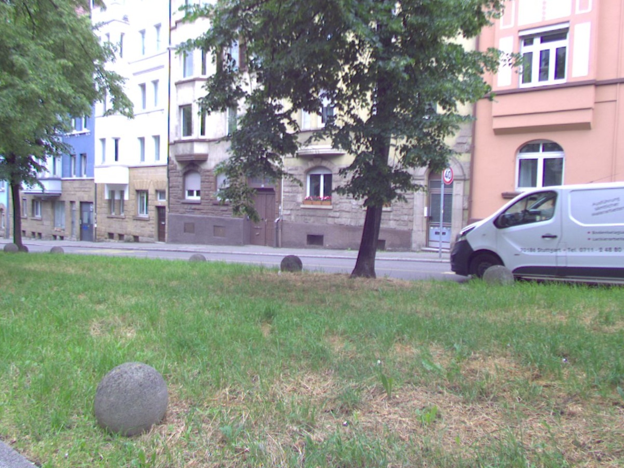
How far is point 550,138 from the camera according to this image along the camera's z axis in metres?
16.7

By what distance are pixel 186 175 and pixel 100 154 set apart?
7.97 m

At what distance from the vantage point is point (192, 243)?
2815 centimetres

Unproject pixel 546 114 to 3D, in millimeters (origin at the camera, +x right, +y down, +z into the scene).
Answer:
(7284, -3619, 16514)

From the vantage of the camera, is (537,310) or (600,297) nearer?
(537,310)

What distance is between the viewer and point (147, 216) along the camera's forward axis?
103 ft

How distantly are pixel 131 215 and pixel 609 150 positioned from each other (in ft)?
85.5

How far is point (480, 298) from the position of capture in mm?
7147

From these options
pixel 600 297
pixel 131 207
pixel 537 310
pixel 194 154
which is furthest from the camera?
pixel 131 207

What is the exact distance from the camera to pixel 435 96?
7135 mm

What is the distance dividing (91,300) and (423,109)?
5.56 meters

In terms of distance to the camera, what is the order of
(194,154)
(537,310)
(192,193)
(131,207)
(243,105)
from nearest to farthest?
1. (537,310)
2. (243,105)
3. (194,154)
4. (192,193)
5. (131,207)

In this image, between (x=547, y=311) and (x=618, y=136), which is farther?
(x=618, y=136)

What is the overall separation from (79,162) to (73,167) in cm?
153

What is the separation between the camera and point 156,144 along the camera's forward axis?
3096 centimetres

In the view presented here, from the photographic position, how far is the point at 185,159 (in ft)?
91.0

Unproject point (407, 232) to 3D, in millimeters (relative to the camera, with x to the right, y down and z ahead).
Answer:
(3573, -39, 19851)

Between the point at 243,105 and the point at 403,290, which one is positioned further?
the point at 243,105

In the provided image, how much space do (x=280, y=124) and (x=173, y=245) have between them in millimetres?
22608

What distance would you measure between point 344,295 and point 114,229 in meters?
29.6

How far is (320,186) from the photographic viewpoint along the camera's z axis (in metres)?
25.6

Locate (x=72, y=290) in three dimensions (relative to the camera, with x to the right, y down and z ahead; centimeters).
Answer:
(-402, 92, 852)

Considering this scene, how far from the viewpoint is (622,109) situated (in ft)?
50.6
